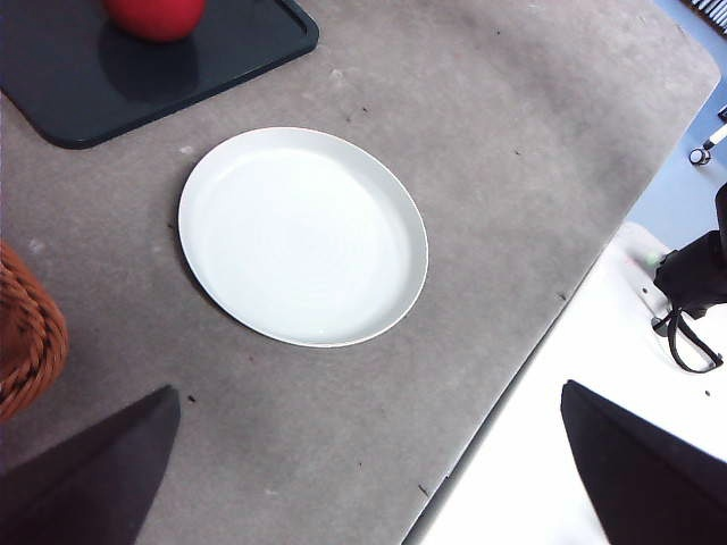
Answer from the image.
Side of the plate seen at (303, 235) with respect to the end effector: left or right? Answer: left
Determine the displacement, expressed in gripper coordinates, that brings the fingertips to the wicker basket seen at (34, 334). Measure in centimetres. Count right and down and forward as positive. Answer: (-15.9, 4.1, 11.3)
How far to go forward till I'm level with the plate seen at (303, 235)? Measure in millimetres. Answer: 274
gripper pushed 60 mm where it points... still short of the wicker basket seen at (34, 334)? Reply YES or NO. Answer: YES
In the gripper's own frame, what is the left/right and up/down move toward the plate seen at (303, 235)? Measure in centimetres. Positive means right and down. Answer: (-5.3, 4.0)
